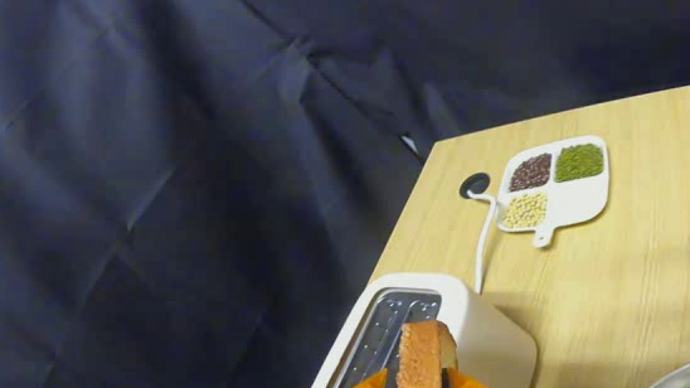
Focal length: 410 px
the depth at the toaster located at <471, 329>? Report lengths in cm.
It's roughly 27.4 centimetres from the lens.

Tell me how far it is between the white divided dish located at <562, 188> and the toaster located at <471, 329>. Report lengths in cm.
About 31.1 centimetres.

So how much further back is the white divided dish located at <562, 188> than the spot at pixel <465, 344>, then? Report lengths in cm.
Around 22.0 centimetres, I think.

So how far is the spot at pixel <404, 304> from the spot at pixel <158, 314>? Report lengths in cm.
approx 68.2 centimetres

